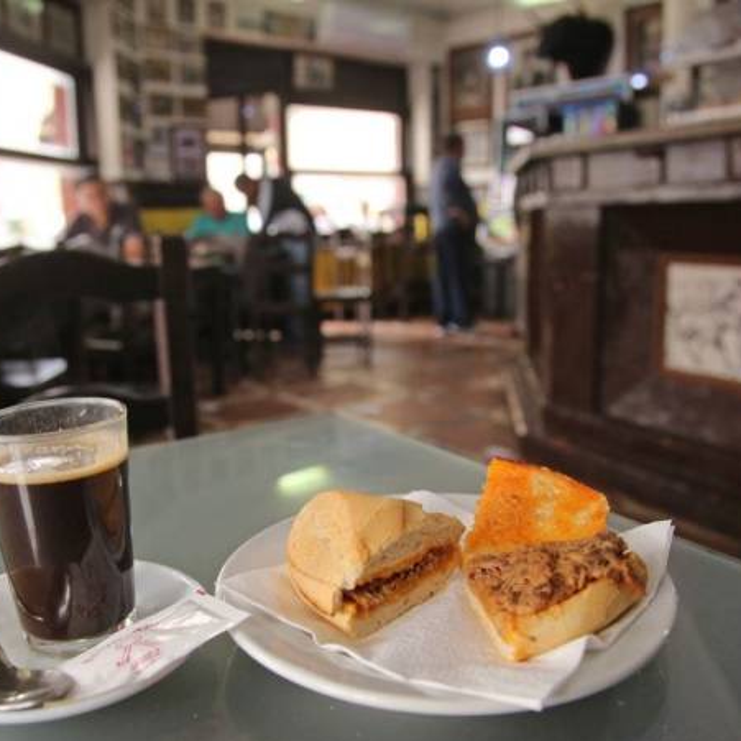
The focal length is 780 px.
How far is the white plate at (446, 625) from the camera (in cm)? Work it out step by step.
Edges: (215, 593), (676, 593)
Real size ≈ 29.6 cm
Apparent size = 676 - 215 = 461 px
Depth = focal length · real size / apparent size = 780 · 29.6 / 461 = 50.1 cm
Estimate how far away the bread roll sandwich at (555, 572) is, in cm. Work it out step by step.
Edges: (524, 463), (524, 661)
Real size ≈ 14.5 cm
Apparent size = 661 - 463 = 198 px
Depth = focal length · real size / apparent size = 780 · 14.5 / 198 = 57.1 cm
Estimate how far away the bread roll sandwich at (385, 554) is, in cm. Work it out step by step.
Edges: (285, 563), (459, 563)
Real size ≈ 13.4 cm
Apparent size = 459 - 285 = 174 px
Depth = focal length · real size / apparent size = 780 · 13.4 / 174 = 60.1 cm
